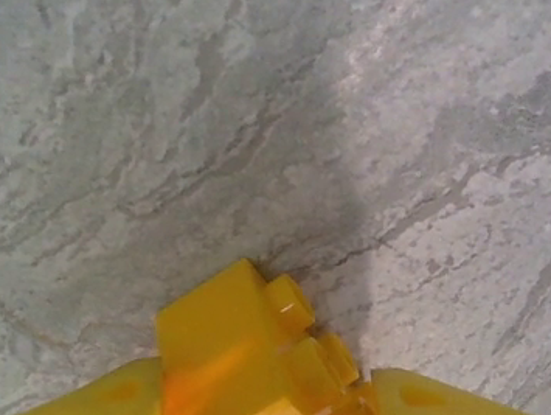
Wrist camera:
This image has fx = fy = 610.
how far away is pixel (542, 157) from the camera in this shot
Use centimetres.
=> Estimated at 11 centimetres.
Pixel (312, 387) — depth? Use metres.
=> I'd say 0.09 metres.
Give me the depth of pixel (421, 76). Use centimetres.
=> 9 centimetres.
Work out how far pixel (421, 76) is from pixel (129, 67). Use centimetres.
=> The distance is about 4 centimetres.
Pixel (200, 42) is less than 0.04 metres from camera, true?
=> No
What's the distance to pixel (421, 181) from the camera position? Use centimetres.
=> About 10 centimetres.
